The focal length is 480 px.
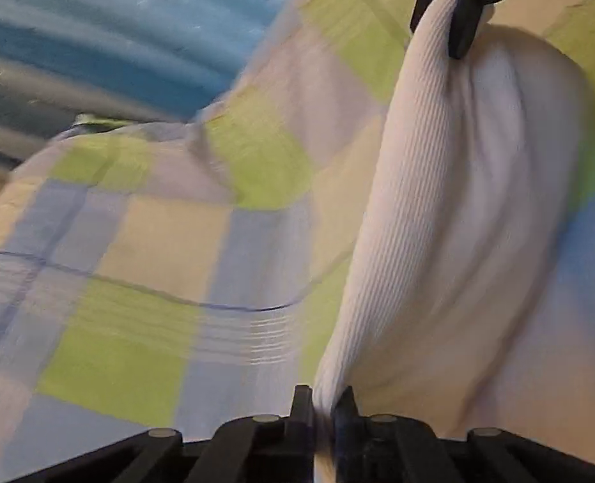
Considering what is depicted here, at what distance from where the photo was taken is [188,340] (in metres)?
0.496

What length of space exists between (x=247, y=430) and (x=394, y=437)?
0.032 metres

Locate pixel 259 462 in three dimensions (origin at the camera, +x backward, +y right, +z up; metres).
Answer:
(-0.094, -0.009, -0.048)

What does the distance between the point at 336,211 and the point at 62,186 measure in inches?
15.25

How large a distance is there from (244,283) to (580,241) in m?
0.421

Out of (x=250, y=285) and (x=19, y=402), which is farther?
(x=250, y=285)

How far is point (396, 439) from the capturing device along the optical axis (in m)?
0.088

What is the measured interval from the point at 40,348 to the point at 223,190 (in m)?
0.340

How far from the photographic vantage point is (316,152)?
608 mm

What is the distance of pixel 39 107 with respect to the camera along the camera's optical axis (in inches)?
29.97

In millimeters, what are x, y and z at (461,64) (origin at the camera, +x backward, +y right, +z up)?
(-178, 67, 75)

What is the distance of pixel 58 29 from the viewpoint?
2.361 ft

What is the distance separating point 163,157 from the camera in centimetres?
67.1

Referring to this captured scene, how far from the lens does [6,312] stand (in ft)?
1.448

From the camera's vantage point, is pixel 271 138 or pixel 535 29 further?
pixel 271 138

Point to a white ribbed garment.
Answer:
(435, 232)

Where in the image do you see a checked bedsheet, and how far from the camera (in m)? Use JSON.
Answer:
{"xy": [128, 283], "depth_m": 0.527}

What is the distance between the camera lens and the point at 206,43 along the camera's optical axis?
0.746 metres

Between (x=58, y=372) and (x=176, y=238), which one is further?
(x=176, y=238)
